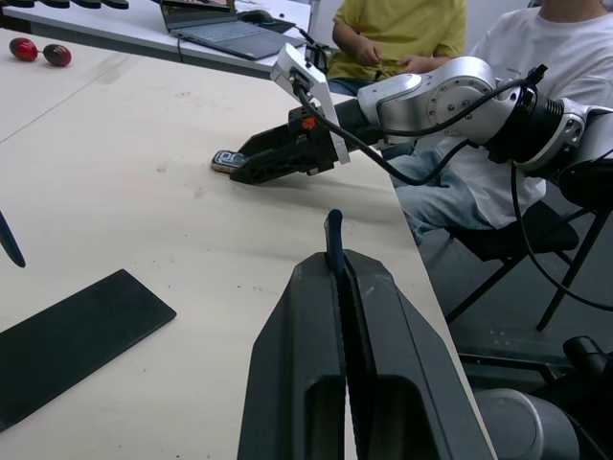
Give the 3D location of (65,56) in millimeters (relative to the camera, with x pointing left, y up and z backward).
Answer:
(330, 246, -520)

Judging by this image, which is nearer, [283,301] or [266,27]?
[283,301]

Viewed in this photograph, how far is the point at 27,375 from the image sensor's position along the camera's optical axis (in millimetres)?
184

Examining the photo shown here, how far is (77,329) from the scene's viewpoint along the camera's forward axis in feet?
0.68

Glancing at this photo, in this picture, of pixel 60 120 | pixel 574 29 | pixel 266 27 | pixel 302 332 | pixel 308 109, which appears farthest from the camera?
pixel 266 27

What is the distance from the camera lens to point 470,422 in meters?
0.06

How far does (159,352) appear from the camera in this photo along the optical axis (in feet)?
0.70

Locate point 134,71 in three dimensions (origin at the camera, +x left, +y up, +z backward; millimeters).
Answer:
(257, 246, -573)

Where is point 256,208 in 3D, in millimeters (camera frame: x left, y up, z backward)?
(42, 20, -344)

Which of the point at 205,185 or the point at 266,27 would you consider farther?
the point at 266,27

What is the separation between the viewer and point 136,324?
0.721 feet

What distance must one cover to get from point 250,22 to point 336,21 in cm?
55.1

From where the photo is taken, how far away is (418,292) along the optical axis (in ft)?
0.97

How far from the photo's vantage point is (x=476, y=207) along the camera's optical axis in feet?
3.06

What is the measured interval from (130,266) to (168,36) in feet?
2.63

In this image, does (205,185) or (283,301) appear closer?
(283,301)

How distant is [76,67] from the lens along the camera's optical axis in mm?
541

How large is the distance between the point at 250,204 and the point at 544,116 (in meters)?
0.27

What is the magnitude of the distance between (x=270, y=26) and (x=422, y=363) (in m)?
1.15

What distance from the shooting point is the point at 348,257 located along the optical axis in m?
0.09

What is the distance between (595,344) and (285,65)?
0.56 m

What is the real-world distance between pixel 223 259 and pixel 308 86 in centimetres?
16.6

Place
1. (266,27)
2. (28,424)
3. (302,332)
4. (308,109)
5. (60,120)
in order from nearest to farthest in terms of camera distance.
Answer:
(302,332)
(28,424)
(308,109)
(60,120)
(266,27)
